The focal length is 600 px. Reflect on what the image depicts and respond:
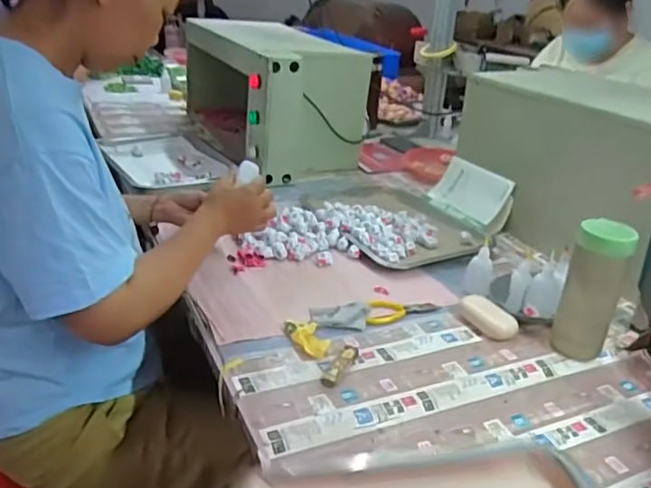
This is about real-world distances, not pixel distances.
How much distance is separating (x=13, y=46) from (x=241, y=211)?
13.68 inches

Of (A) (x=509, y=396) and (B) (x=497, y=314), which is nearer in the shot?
(A) (x=509, y=396)

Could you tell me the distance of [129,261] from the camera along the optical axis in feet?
2.369

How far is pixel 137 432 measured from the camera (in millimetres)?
828

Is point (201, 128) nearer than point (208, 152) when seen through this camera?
No

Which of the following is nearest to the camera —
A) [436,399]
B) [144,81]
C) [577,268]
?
[436,399]

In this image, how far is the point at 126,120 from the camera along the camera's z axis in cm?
156.9

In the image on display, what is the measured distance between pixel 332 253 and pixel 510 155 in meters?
0.393

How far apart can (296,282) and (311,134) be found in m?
0.500

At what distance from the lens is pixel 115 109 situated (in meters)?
1.608

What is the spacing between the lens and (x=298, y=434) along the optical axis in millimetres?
636

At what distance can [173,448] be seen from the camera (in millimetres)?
856

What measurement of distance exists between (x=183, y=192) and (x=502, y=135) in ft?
1.951

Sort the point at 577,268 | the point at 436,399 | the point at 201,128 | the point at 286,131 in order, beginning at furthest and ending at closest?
the point at 201,128, the point at 286,131, the point at 577,268, the point at 436,399

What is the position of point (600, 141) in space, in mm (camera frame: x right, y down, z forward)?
(413, -154, 893)

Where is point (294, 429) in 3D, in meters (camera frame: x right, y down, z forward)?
(-0.033, 0.199, 0.639)

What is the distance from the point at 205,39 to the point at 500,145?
814 mm

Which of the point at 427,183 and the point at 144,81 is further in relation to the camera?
the point at 144,81

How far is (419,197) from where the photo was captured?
4.178ft

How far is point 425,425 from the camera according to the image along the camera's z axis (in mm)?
680

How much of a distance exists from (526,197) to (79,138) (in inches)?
30.32

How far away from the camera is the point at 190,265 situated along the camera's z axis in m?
0.803

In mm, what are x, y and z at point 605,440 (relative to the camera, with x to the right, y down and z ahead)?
(320, 225, 682)
